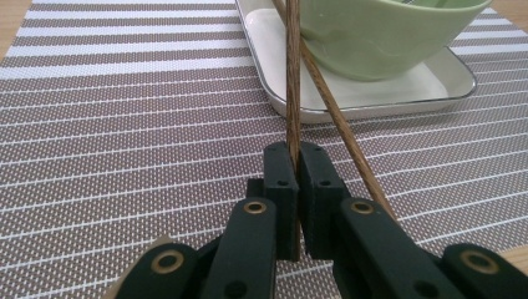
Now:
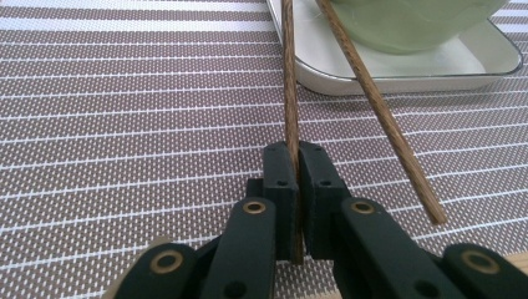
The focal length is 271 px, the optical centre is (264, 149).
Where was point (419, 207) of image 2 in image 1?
hidden
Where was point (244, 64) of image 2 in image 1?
[229, 98]
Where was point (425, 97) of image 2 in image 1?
[393, 120]
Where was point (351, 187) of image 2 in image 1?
hidden
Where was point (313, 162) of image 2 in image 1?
on the gripper
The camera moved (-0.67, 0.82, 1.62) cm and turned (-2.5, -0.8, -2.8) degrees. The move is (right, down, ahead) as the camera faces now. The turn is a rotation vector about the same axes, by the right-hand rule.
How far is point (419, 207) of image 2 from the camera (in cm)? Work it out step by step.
In image 1: hidden, so can't triangulate
Depth by eye ≈ 12.0 cm
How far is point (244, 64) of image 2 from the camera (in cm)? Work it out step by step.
In image 1: (229, 98)
Lens distortion: small
Corrected for the turn = (229, 98) rotated by (2.5, 0.8, 2.8) degrees = (235, 84)
Parallax in y = 84 − 64 = 20 px
Pixels from centre = 84 − 149 = -65 px
Depth = (focal length × move down − pixels from centre × move ahead) ÷ parallax = (271 × 0.82 − (-65) × 1.62) ÷ 20 = (222.22 − (-105.3)) ÷ 20 = 327.52 ÷ 20 = 16.4 cm
